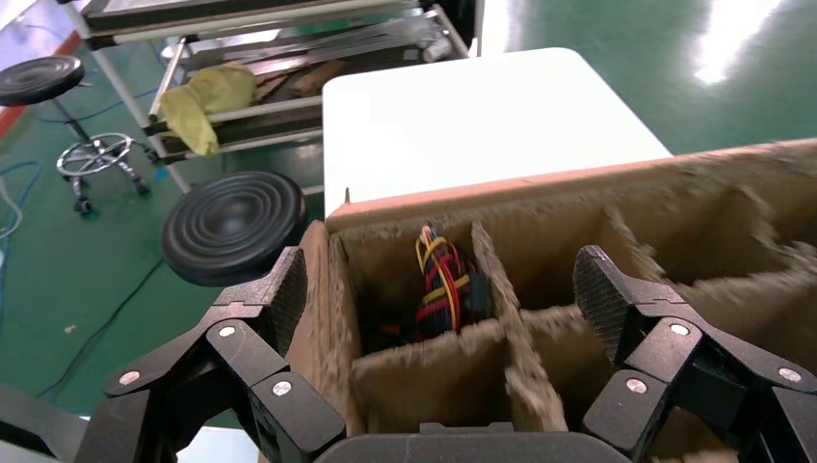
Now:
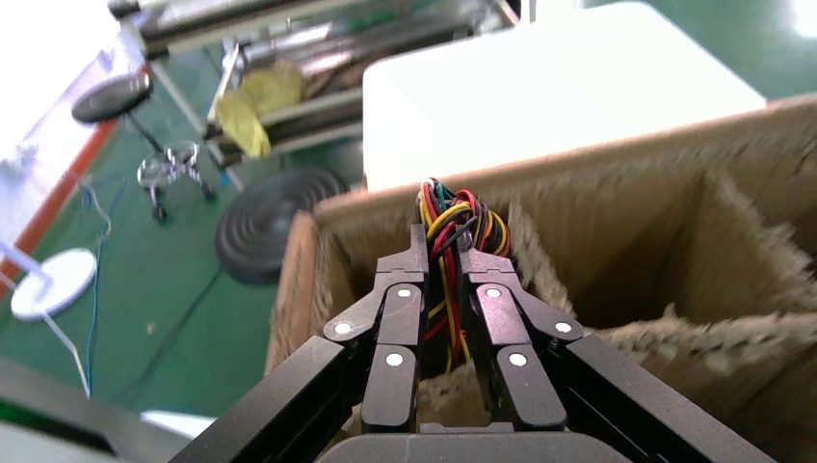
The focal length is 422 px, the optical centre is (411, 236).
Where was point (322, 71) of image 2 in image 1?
[273, 76]
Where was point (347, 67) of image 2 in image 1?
[299, 73]
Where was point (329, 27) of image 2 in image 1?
[278, 31]
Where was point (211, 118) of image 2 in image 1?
[154, 112]
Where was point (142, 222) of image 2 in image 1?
[59, 214]
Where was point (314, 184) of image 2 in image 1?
[267, 187]
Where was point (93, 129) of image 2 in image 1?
[1, 109]
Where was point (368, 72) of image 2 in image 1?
[329, 85]
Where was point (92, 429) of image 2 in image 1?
[27, 430]
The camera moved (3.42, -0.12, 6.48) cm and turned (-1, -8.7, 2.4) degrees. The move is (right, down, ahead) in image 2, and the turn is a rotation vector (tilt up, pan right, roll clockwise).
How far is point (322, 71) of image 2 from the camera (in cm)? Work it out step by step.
In image 1: (273, 76)
Lens distortion: small
With the camera's turn undone = (273, 76) rotated by (1, 8.7, -2.4) degrees = (334, 78)
Shift in x = 334 − 322 = 12 px
Pixels from centre = 334 − 411 = -77 px
Depth = (focal length × move right − pixels from centre × move ahead) ÷ shift = (422 × 3.42 − (-77) × 6.48) ÷ 12 = (1443.24 − (-498.96)) ÷ 12 = 1942.2 ÷ 12 = 161.8 cm
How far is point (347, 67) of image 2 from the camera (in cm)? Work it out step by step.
In image 1: (299, 73)
Lens distortion: small
With the camera's turn undone = (299, 73) rotated by (1, 8.7, -2.4) degrees = (358, 73)
Shift in x = 358 − 347 = 11 px
Pixels from centre = 358 − 411 = -53 px
Depth = (focal length × move right − pixels from centre × move ahead) ÷ shift = (422 × 3.42 − (-53) × 6.48) ÷ 11 = (1443.24 − (-343.44)) ÷ 11 = 1786.68 ÷ 11 = 162.4 cm
